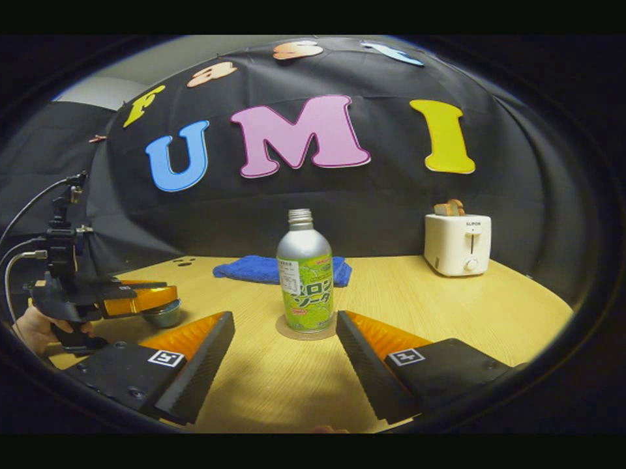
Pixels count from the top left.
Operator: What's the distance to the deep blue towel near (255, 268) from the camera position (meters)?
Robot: 0.473 meters.
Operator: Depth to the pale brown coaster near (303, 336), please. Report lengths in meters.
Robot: 0.231 meters.
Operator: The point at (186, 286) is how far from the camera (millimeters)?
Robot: 400 millimeters.
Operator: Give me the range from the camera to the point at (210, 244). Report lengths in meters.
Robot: 0.630 meters.
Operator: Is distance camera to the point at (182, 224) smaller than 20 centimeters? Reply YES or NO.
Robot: NO.
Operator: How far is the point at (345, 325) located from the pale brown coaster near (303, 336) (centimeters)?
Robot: 14.3 centimeters.
